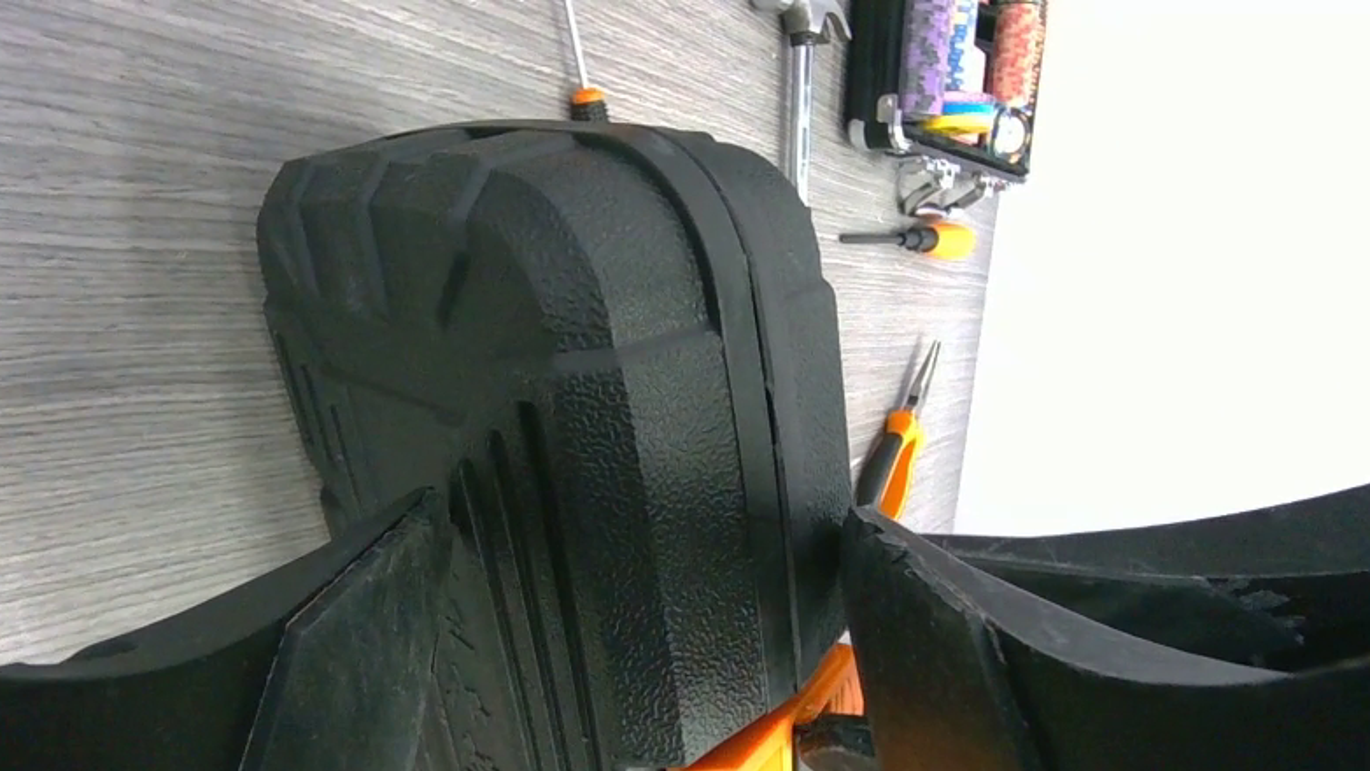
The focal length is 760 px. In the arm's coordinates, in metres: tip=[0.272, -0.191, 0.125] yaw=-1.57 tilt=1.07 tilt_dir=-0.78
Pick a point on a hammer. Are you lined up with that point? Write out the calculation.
Hammer: pixel (812, 34)
Going straight down, the gripper lands at: (643, 515)
Gap right in the picture ≈ 0.249 m
Gap up in the picture ≈ 0.160 m
Picture right, in the arm's axes = (cos(yaw), sin(yaw)) = (cos(-1.57), sin(-1.57)) = (0.001, -1.000)
Picture up, in the arm's axes = (-sin(yaw), cos(yaw)) = (1.000, 0.001)
Move = gap right * picture right + gap up * picture up = 0.249 * (0.001, -1.000) + 0.160 * (1.000, 0.001) = (0.160, -0.249) m
New position = tip + move = (0.272, -0.191) + (0.160, -0.249) = (0.432, -0.440) m
Distance to move = sqrt(0.160^2 + (-0.249)^2) = 0.296 m
Lined up (within 0.02 m)? 0.296 >= 0.02, so no
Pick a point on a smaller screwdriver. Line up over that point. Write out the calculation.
Smaller screwdriver: pixel (591, 100)
Going straight down, the gripper lands at: (643, 515)
Gap right in the picture ≈ 0.098 m, after correcting for the viewing angle (in raw pixels, the point is left of the landing spot)
Gap up in the picture ≈ 0.105 m
Picture right, in the arm's axes = (cos(yaw), sin(yaw)) = (cos(-1.57), sin(-1.57)) = (0.001, -1.000)
Picture up, in the arm's axes = (-sin(yaw), cos(yaw)) = (1.000, 0.001)
Move = gap right * picture right + gap up * picture up = 0.098 * (0.001, -1.000) + 0.105 * (1.000, 0.001) = (0.105, -0.098) m
New position = tip + move = (0.272, -0.191) + (0.105, -0.098) = (0.377, -0.289) m
Distance to move = sqrt(0.105^2 + (-0.098)^2) = 0.144 m
Lined up to begin with (within 0.02 m)? 0.144 >= 0.02, so no
